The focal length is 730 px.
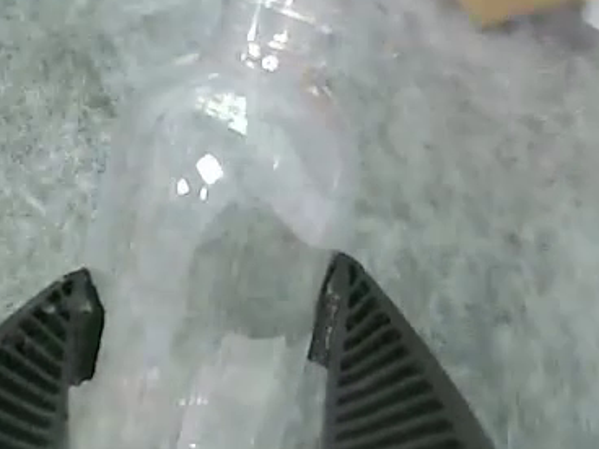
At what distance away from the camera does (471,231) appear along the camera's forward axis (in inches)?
8.90

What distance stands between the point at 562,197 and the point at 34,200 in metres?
0.16

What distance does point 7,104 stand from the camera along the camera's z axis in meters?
0.19

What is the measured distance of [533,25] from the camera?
0.743 ft

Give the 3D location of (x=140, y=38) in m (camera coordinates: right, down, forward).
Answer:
(-0.044, -0.052, 0.198)

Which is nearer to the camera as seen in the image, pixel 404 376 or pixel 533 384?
pixel 404 376

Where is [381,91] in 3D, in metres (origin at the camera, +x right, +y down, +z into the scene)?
(0.024, -0.039, 0.216)

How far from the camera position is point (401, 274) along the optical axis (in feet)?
0.73

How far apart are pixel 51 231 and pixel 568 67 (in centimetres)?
16.1

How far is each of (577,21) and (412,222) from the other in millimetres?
80

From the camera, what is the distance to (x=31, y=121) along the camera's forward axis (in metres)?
0.19

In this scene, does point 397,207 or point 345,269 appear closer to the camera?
point 345,269

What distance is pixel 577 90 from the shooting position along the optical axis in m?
0.23

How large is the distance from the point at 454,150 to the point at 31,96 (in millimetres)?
123

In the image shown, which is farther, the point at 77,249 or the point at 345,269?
the point at 77,249

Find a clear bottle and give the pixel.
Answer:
(238, 140)

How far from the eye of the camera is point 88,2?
0.636ft

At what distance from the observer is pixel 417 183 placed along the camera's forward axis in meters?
0.22
